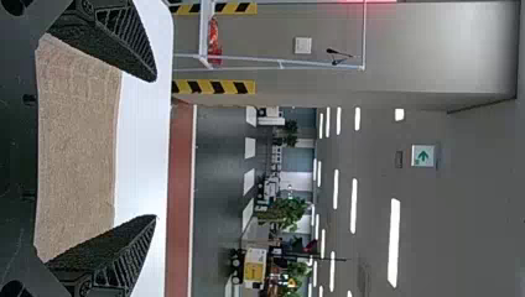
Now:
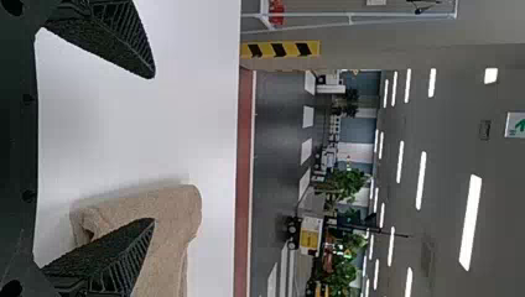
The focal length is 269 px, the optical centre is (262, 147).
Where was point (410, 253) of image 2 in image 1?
[349, 276]
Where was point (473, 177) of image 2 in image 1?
[393, 201]
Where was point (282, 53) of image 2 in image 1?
[221, 91]
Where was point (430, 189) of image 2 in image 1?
[361, 214]
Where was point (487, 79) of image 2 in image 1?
[397, 117]
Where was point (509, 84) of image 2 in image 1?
[413, 122]
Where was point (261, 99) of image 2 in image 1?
[202, 132]
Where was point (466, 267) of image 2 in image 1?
[393, 285]
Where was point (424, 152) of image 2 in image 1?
[355, 180]
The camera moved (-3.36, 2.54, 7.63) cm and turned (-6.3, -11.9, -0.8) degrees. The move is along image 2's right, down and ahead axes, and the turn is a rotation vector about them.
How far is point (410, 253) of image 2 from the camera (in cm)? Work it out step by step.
In image 1: (349, 276)
Lens distortion: small
With the camera's turn undone = (349, 276) rotated by (6.3, 11.9, 0.8) degrees = (408, 253)
Parallax in x = 408 - 410 = -2 px, too small to triangulate
Depth by eye ≈ 632.4 cm
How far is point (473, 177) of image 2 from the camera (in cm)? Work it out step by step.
In image 1: (393, 201)
Lens distortion: small
With the camera's turn undone = (393, 201) rotated by (6.3, 11.9, 0.8) degrees = (467, 178)
Parallax in x = 467 - 473 = -6 px, too small to triangulate
Depth by eye ≈ 348.3 cm
